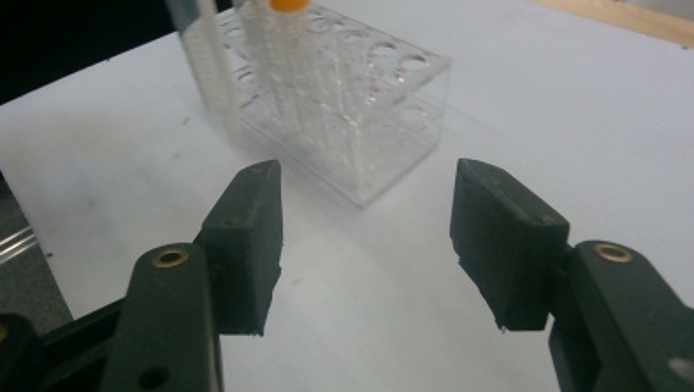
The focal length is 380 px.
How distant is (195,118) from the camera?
0.320 metres

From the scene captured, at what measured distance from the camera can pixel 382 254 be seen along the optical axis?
229 millimetres

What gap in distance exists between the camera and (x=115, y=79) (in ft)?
1.195

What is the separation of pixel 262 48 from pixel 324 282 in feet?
0.490

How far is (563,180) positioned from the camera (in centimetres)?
25.6

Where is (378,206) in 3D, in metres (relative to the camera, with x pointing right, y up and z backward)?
(0.021, -0.007, -0.251)

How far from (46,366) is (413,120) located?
0.750 feet

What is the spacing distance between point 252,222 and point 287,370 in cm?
14.0

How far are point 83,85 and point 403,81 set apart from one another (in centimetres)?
32.3

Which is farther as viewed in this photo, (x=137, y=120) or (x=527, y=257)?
(x=137, y=120)

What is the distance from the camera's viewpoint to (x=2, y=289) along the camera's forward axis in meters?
0.997

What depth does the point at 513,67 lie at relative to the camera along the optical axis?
1.113 ft

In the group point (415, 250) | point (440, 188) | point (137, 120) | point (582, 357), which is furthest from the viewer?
point (137, 120)

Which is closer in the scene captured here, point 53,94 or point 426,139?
point 426,139

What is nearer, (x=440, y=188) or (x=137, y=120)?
(x=440, y=188)

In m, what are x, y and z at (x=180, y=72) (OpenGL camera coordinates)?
(-0.162, 0.119, -0.366)

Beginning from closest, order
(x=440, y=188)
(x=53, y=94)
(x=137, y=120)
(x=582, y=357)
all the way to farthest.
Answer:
(x=582, y=357) → (x=440, y=188) → (x=137, y=120) → (x=53, y=94)

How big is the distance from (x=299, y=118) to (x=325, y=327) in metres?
0.136

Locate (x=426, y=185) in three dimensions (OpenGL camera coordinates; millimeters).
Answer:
(53, 7, -260)

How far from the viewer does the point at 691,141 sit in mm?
271

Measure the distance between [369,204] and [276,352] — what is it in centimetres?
10.7

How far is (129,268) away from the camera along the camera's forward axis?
23.2cm

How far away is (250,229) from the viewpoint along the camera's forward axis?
7.5cm
